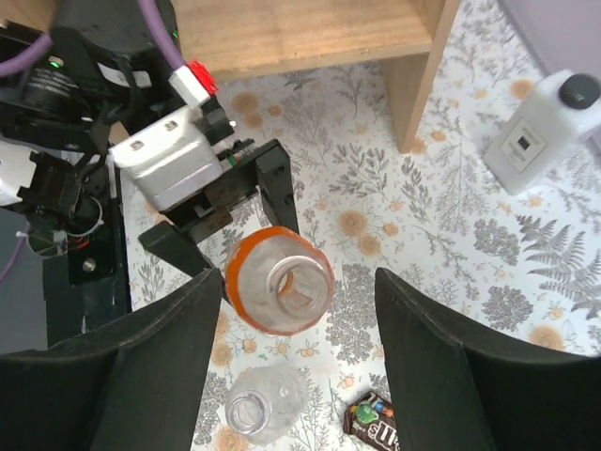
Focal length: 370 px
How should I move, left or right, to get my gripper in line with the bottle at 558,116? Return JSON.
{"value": "right"}
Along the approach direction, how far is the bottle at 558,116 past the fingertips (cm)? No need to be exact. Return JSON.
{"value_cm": 26}
